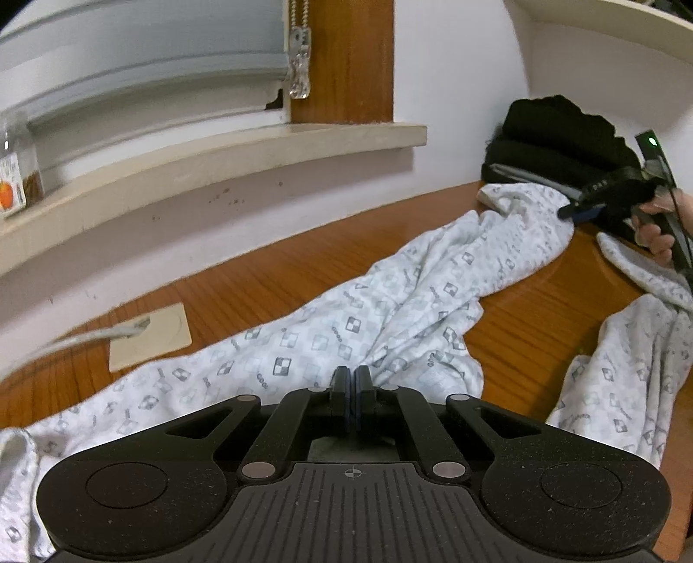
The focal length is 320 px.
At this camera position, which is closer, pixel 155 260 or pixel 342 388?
pixel 342 388

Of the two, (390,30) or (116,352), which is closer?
(116,352)

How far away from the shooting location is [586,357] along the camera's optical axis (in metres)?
0.163

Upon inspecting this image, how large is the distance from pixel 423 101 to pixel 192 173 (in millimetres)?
340

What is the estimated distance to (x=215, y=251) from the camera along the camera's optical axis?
27.7cm

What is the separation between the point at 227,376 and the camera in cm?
15.6

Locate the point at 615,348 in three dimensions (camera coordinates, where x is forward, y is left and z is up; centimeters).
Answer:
(14.2, -15.5, -3.4)

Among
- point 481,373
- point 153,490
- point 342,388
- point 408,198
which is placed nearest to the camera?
point 153,490

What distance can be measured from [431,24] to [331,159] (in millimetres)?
274

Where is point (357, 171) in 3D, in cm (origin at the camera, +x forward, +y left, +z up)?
(36.0, -0.6, 14.0)

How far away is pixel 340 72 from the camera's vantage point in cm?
28.3

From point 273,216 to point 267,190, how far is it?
0.028 m

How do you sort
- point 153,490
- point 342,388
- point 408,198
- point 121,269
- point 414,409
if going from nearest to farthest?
point 153,490, point 414,409, point 342,388, point 121,269, point 408,198

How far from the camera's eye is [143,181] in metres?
0.173

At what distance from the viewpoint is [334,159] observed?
330mm

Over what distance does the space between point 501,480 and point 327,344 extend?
0.447 ft

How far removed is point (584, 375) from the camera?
130 mm

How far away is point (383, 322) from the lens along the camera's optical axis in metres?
0.203

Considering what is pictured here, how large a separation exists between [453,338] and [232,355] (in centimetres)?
13.0

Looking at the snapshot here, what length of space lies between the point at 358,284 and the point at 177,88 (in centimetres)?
26.6

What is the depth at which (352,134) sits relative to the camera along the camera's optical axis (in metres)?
0.285

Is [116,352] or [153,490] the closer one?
[153,490]

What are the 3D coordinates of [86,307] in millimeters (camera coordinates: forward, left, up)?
(202, 220, -13)
